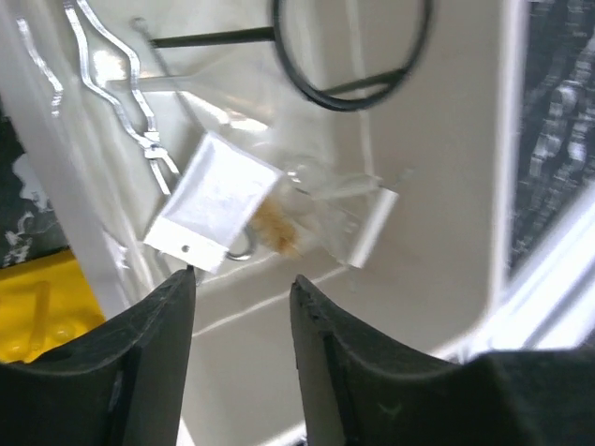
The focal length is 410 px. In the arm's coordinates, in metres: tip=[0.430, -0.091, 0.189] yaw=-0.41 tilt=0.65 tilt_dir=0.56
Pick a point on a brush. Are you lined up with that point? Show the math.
Brush: at (275, 229)
Where the gripper would land, going straight down: (153, 182)
Gap right in the image ≈ 0.094 m
Gap up in the image ≈ -0.048 m
Image right, in the arm's axes = (cos(yaw), sin(yaw)) = (cos(-0.41), sin(-0.41)) = (0.917, -0.399)
Image up, in the arm's axes = (-sin(yaw), cos(yaw)) = (0.399, 0.917)
Move = gap right × image right + gap up × image up = 0.094 × (0.917, -0.399) + (-0.048) × (0.399, 0.917) = (0.067, -0.082) m
Goal = tip + move = (0.430, -0.091) + (0.067, -0.082) = (0.497, -0.173) m
Length of the move = √(0.067² + (-0.082)²) = 0.106 m
Lined up (within 0.02 m)? 0.106 ≥ 0.02, so no
